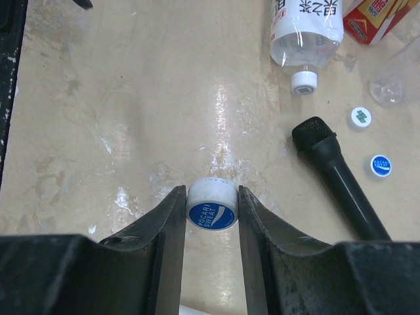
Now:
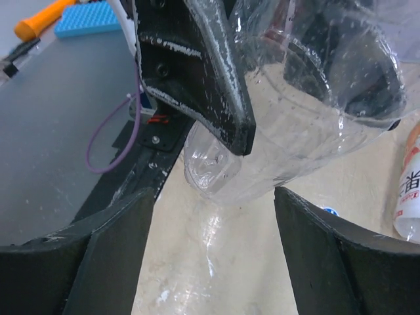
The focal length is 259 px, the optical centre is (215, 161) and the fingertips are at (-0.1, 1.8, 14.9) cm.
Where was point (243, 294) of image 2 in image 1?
[148, 158]
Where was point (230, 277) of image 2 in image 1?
[130, 147]
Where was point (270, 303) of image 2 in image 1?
[175, 156]
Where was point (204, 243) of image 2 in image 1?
[91, 123]
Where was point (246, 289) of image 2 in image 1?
[149, 153]
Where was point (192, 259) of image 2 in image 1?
[83, 144]
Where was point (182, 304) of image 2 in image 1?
[87, 189]
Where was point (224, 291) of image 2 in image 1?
[127, 162]
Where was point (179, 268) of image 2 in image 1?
[72, 157]
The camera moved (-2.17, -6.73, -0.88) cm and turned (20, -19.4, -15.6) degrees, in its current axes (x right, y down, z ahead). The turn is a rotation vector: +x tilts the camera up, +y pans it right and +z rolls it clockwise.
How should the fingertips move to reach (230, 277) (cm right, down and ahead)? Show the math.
In image 1: (130, 147)
Lens distortion: small
Without the rotation = (130, 147) rotated by (-20, 19.4, 15.6) degrees = (214, 227)
Shift in y = 227 - 277 = -50 px
Pixels from centre = 227 - 161 = 66 px
Depth = (focal length * move down - pixels from centre * move ahead) / shift = (259 * (-6.73) - 66 * (-0.88)) / (-50) = (-1743.07 - (-58.08)) / (-50) = -1684.99 / (-50) = 33.7 cm
Right of the camera = (x - centre x) * depth / focal length = (230 - 215) * 33.7 / 259 = 2.0 cm
Down from the camera = (y - centre y) * depth / focal length = (277 - 161) * 33.7 / 259 = 15.1 cm
From the fingertips = (right, down, depth) - fingertips = (2.0, 15.1, 33.7) - (-0.1, 1.8, 14.9) = (2.1, 13.3, 18.8) cm
Between the fingers? no
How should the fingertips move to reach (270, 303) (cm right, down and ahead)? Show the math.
In image 1: (175, 156)
Lens distortion: small
Without the rotation = (175, 156) rotated by (-20, 19.4, 15.6) degrees = (254, 251)
Shift in y = 251 - 303 = -52 px
Pixels from centre = 251 - 161 = 90 px
Depth = (focal length * move down - pixels from centre * move ahead) / shift = (259 * (-6.73) - 90 * (-0.88)) / (-52) = (-1743.07 - (-79.2)) / (-52) = -1663.87 / (-52) = 32.0 cm
Right of the camera: about 6.8 cm
Down from the camera: about 17.8 cm
From the fingertips = (right, down, depth) - fingertips = (6.8, 17.8, 32.0) - (-0.1, 1.8, 14.9) = (6.9, 16.0, 17.1) cm
Between the fingers? no
